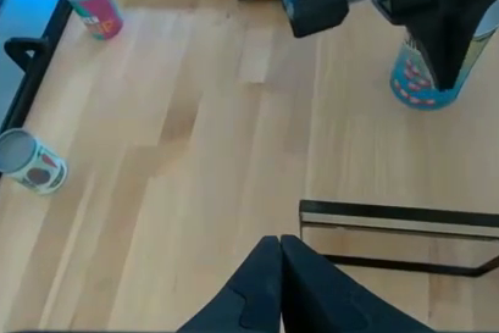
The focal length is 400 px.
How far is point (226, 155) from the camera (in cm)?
56.7
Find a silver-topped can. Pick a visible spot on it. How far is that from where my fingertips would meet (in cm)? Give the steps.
Where the fingertips would meet: pixel (275, 255), depth ≈ 11.0 cm
Silver-topped can: pixel (22, 157), depth ≈ 52.2 cm
Forward = object depth - fingertip depth = 52.2 - 11.0 = 41.2 cm
Right of the fingertips ≈ -29.8 cm
Down from the fingertips ≈ -5.7 cm
Straight-line distance = √(forward² + right² + down²) = √(41.2² + (-29.8)² + (-5.7)²) = 51.2 cm
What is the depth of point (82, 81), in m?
0.665
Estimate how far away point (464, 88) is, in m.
0.388
